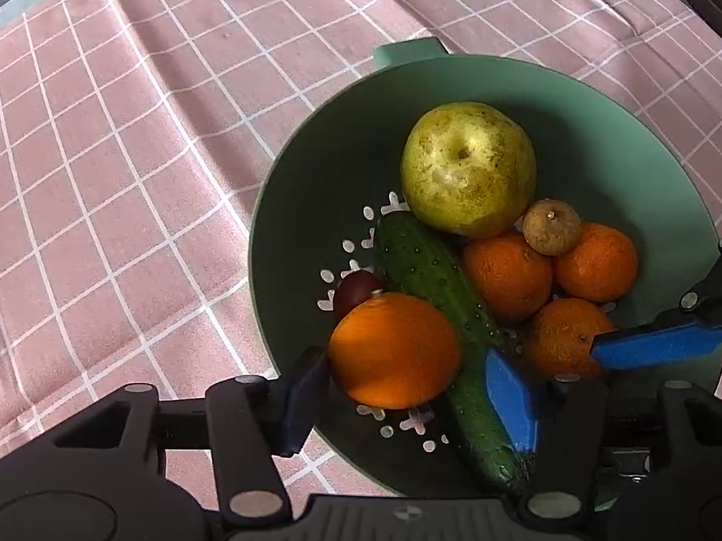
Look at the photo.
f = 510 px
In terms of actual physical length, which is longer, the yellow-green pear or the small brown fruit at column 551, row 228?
yellow-green pear
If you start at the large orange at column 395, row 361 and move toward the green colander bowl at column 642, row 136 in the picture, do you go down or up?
up
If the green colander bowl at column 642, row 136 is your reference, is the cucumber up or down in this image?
down
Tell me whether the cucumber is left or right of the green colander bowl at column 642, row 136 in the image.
left
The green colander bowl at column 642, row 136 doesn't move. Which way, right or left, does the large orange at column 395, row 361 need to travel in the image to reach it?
right
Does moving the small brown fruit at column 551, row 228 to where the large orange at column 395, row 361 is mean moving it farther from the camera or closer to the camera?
closer
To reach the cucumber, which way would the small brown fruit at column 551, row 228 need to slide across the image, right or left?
left
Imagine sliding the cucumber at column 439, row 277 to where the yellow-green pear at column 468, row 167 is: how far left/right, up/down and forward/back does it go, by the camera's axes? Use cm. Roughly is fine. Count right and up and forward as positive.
[1, 4, -1]
